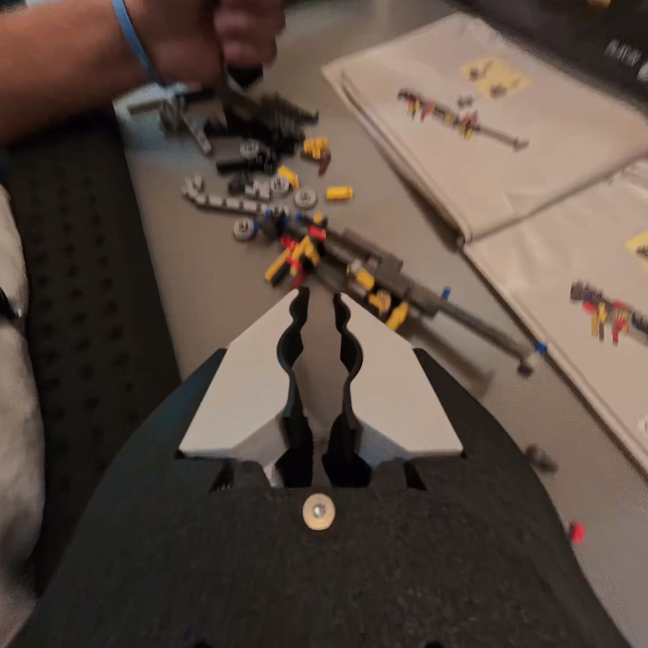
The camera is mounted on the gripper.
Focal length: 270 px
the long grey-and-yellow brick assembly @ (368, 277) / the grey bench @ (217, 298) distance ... 5 in.
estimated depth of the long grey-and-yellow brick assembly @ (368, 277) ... 8 in.
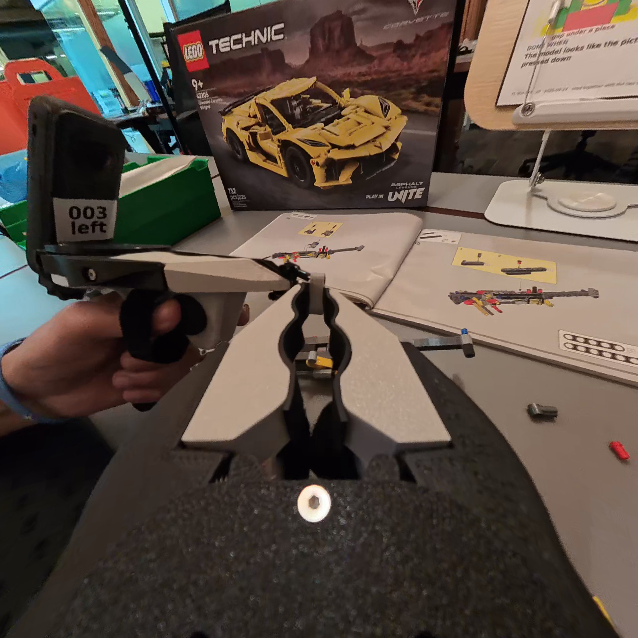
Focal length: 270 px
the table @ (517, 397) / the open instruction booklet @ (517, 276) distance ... 6 in.
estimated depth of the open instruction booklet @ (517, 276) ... 12 in.
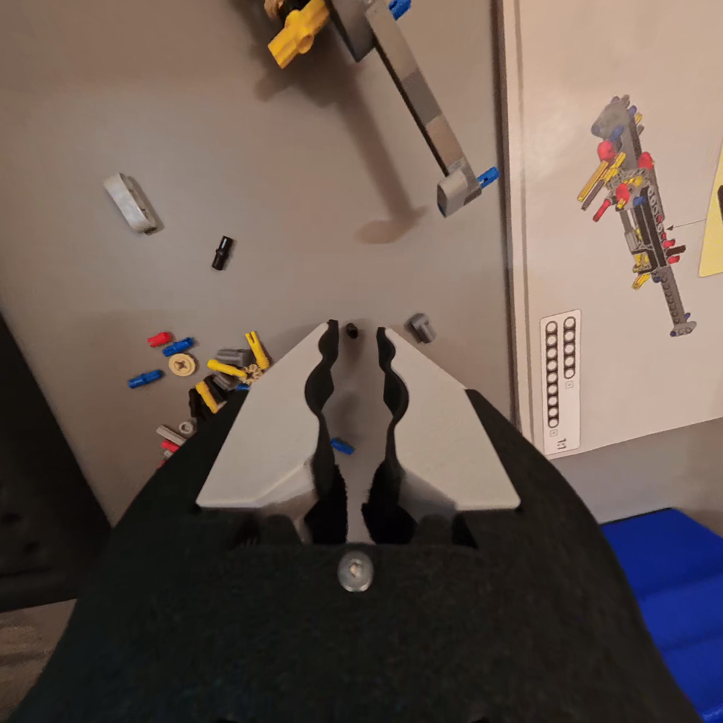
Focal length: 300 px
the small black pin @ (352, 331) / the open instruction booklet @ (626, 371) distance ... 7 in.
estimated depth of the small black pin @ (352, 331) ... 6 in.
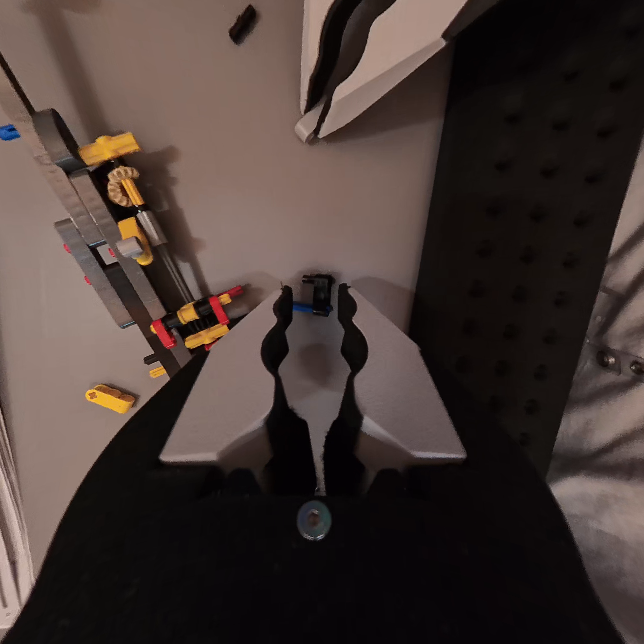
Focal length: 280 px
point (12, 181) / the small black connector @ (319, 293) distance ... 7 in.
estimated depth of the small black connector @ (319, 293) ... 6 in.
